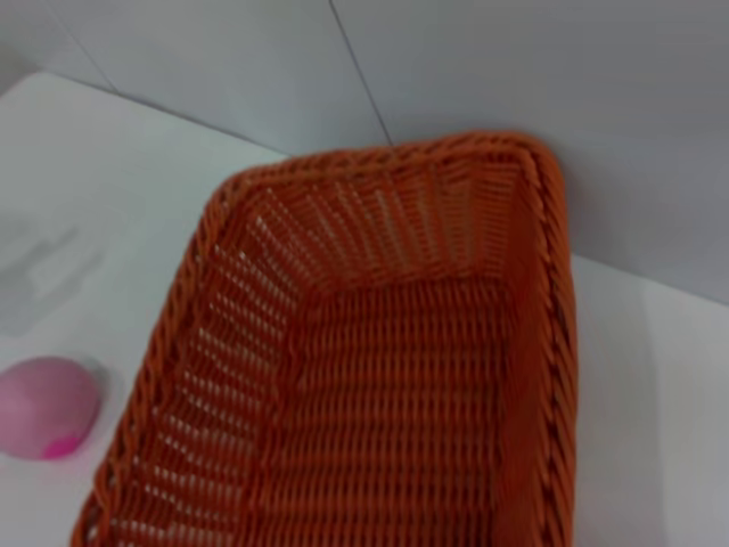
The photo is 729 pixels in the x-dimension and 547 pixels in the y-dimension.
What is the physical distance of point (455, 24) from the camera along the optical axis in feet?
1.08

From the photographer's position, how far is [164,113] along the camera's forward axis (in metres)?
0.64

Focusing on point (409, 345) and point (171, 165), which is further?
point (171, 165)

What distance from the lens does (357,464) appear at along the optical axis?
1.279 feet

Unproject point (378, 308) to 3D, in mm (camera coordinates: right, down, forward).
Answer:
(4, 22, 449)

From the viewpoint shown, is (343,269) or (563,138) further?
(343,269)

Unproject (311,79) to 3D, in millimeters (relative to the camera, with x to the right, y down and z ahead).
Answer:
(-39, -125, 441)

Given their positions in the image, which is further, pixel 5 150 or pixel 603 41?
pixel 5 150

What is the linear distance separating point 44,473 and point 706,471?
0.40 metres

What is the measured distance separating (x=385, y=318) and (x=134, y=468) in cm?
17.2

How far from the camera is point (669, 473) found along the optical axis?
341mm

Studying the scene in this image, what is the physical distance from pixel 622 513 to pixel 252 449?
205 millimetres

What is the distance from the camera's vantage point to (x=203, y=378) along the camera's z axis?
15.56 inches

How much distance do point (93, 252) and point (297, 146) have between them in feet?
0.63

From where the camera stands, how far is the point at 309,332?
454mm

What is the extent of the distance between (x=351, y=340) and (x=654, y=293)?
0.18 m

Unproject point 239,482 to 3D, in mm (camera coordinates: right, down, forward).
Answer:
(-76, 119, 398)

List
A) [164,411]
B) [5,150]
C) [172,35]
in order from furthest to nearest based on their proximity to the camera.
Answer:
[5,150] > [172,35] > [164,411]

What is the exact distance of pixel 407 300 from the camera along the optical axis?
0.45 m

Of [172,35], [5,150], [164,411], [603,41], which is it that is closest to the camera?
[603,41]

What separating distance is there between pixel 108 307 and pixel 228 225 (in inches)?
6.41

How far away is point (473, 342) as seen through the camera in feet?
1.35

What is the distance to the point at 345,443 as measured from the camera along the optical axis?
0.40 m
